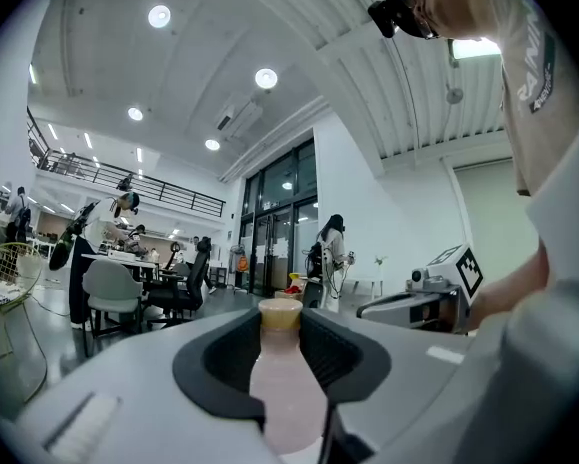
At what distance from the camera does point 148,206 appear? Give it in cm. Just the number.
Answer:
390
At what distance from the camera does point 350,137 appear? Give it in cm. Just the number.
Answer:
282
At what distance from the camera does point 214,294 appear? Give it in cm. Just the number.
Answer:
366
